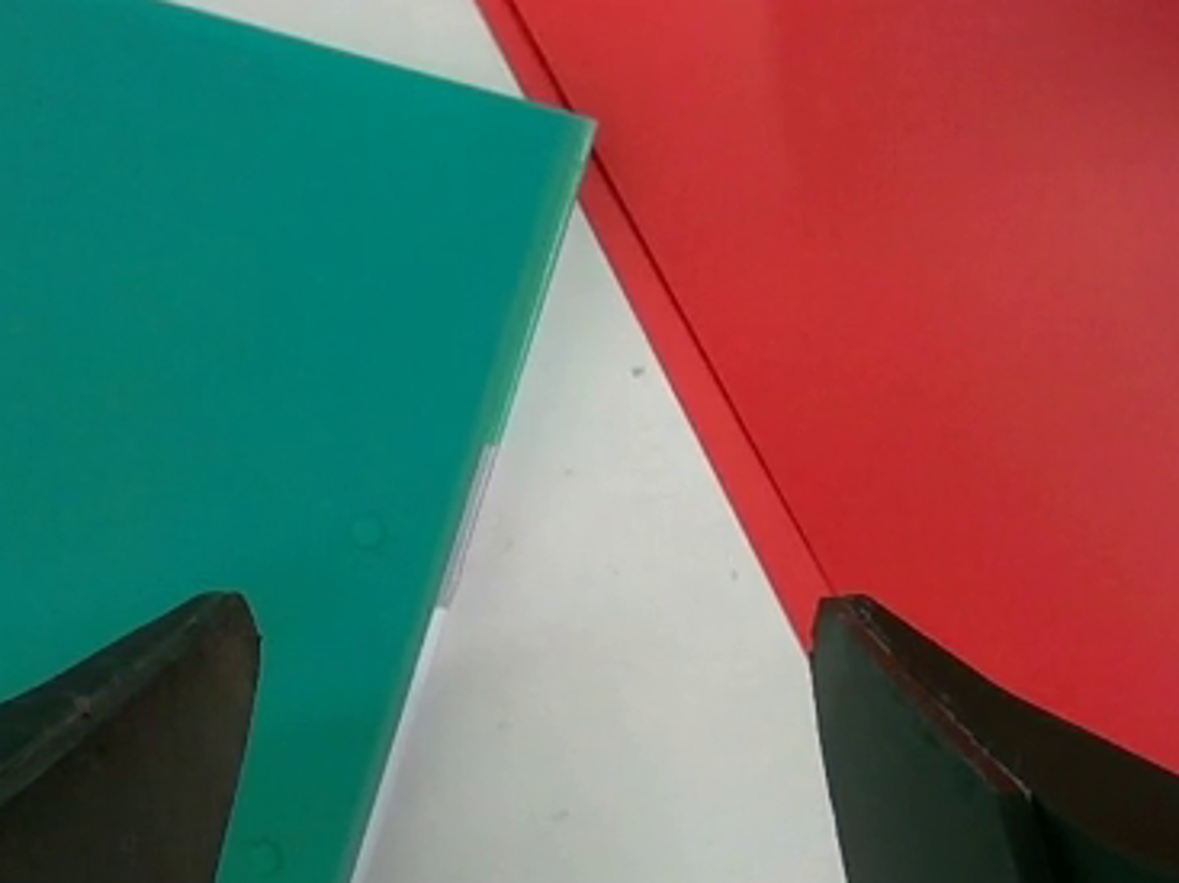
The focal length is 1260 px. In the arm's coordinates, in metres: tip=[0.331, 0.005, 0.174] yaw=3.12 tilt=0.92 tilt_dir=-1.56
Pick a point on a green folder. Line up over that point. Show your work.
Green folder: at (72, 306)
Spot straight below the gripper: (596, 573)
Offset right in the picture ≈ -0.134 m
Offset up in the picture ≈ 0.070 m
Picture right, in the arm's axes = (cos(yaw), sin(yaw)) = (cos(3.12), sin(3.12)) = (-1.000, 0.022)
Picture up, in the arm's axes = (-sin(yaw), cos(yaw)) = (-0.022, -1.000)
Move = offset right × picture right + offset up × picture up = -0.134 × (-1.000, 0.022) + 0.070 × (-0.022, -1.000) = (0.132, -0.073) m
Target = tip + move = (0.331, 0.005) + (0.132, -0.073) = (0.463, -0.068) m
Length of the move = √(0.132² + (-0.073)²) = 0.151 m
Already lined up (within 0.02 m)? 0.151 ≥ 0.02, so no
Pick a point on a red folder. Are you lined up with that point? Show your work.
Red folder: at (1087, 81)
Spot straight below the gripper: (596, 573)
Offset right in the picture ≈ 0.123 m
Offset up in the picture ≈ 0.122 m
Picture right, in the arm's axes = (cos(yaw), sin(yaw)) = (cos(3.12), sin(3.12)) = (-1.000, 0.022)
Picture up, in the arm's axes = (-sin(yaw), cos(yaw)) = (-0.022, -1.000)
Move = offset right × picture right + offset up × picture up = 0.123 × (-1.000, 0.022) + 0.122 × (-0.022, -1.000) = (-0.126, -0.119) m
Target = tip + move = (0.331, 0.005) + (-0.126, -0.119) = (0.205, -0.114) m
Length of the move = √((-0.126)² + (-0.119)²) = 0.173 m
Lined up (within 0.02 m)? 0.173 ≥ 0.02, so no
